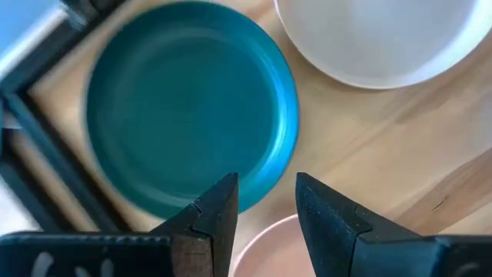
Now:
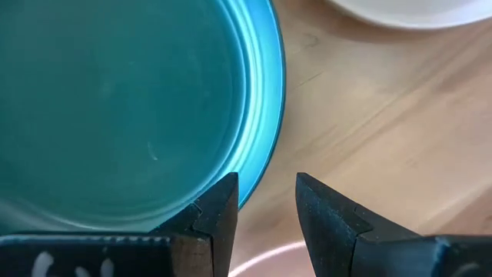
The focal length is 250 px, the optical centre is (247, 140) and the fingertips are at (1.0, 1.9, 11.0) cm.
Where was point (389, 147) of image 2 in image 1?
[367, 157]
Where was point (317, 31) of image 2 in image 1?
[319, 86]
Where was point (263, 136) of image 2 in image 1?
[285, 147]
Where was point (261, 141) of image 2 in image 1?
[284, 151]
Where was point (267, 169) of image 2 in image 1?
[286, 170]
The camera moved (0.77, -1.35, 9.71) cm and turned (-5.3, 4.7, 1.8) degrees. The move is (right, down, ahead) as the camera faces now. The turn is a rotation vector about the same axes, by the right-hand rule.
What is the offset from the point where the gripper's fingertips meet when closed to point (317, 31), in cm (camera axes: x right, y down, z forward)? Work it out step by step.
In image 1: (319, 86)
Lens distortion: small
Without the rotation = (319, 86) rotated by (5.3, -4.7, -1.8) degrees = (297, 61)
Shift in y = 61 − 31 = 30 px
Pixels from centre = 61 − 140 = -79 px
Depth = (focal length × move down − pixels from centre × move ahead) ÷ shift = (250 × (-1.35) − (-79) × 9.71) ÷ 30 = (-337.5 − (-767.09)) ÷ 30 = 429.59 ÷ 30 = 14.3 cm
Right of the camera = (x − centre x) × depth ÷ focal length = (317 − 247) × 14.3 ÷ 250 = 4.0 cm
Down from the camera = (y − centre y) × depth ÷ focal length = (31 − 140) × 14.3 ÷ 250 = -6.2 cm
From the fingertips = (right, down, depth) − fingertips = (4.0, -6.2, 14.3) − (1.0, 1.9, 11.0) = (3.0, -8.1, 3.3) cm
If I closed now, would that point be between the fingertips? no
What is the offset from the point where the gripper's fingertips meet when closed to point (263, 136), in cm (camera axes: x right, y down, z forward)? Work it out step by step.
In image 1: (285, 147)
Lens distortion: small
Without the rotation = (285, 147) rotated by (5.3, -4.7, -1.8) degrees = (264, 123)
Shift in y = 123 − 136 = -13 px
Pixels from centre = 123 − 140 = -17 px
Depth = (focal length × move down − pixels from centre × move ahead) ÷ shift = (250 × (-1.35) − (-17) × 9.71) ÷ (-13) = (-337.5 − (-165.07)) ÷ (-13) = -172.43 ÷ (-13) = 13.3 cm
Right of the camera = (x − centre x) × depth ÷ focal length = (263 − 247) × 13.3 ÷ 250 = 0.9 cm
Down from the camera = (y − centre y) × depth ÷ focal length = (136 − 140) × 13.3 ÷ 250 = -0.2 cm
From the fingertips = (right, down, depth) − fingertips = (0.9, -0.2, 13.3) − (1.0, 1.9, 11.0) = (-0.1, -2.1, 2.3) cm
If I closed now, would that point be between the fingertips? no
